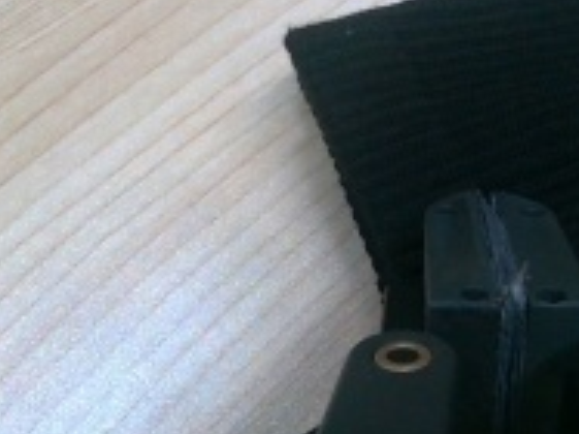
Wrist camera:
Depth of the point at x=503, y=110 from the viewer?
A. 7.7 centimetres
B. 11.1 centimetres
B
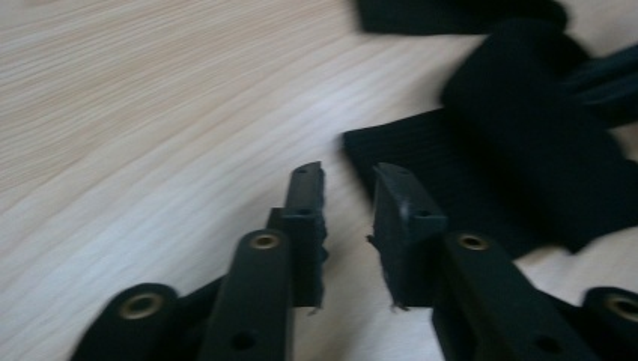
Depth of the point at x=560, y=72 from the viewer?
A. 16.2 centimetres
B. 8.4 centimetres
A
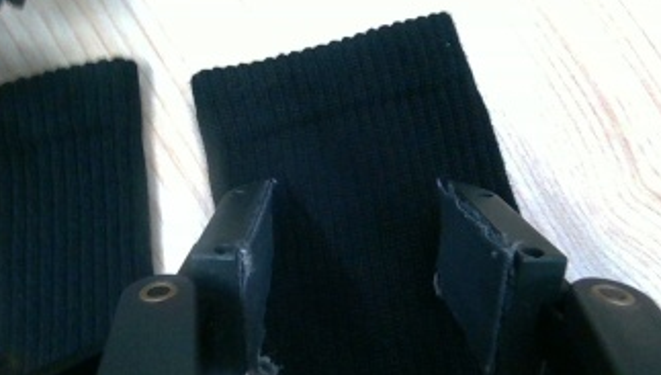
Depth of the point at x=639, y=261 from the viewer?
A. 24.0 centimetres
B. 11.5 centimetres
B
